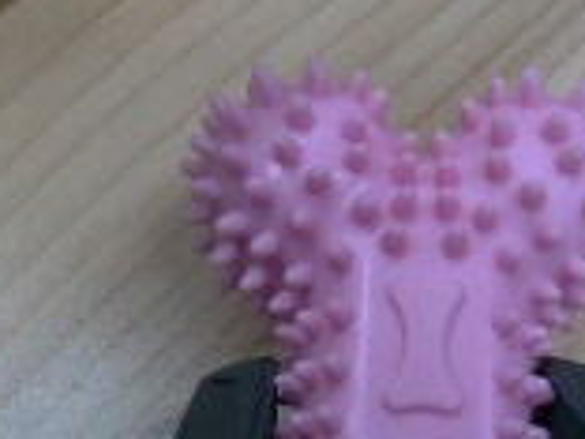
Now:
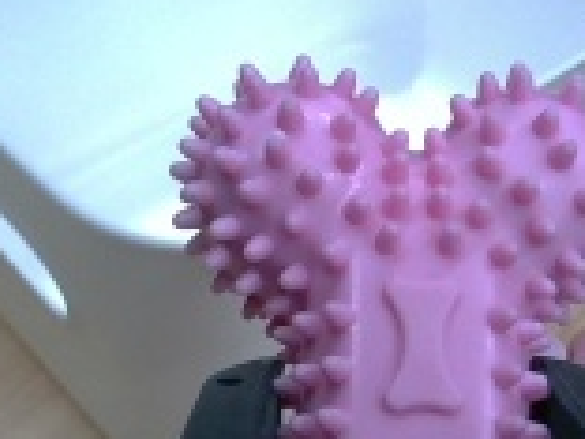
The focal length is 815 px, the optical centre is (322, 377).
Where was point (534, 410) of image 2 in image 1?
on the gripper
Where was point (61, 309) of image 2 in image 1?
out of view
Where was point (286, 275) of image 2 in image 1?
moved
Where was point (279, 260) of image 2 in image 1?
moved
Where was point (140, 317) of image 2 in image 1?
out of view
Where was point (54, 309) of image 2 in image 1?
out of view
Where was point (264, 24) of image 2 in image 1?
out of view
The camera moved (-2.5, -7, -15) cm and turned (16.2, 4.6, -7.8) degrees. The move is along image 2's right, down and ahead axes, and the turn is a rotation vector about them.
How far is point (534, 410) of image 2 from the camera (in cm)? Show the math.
In image 1: it moves with the camera, so can't triangulate
Estimated depth ≈ 9.4 cm
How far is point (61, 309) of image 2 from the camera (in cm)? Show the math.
In image 1: out of view, so can't triangulate
Estimated depth ≈ 21.7 cm
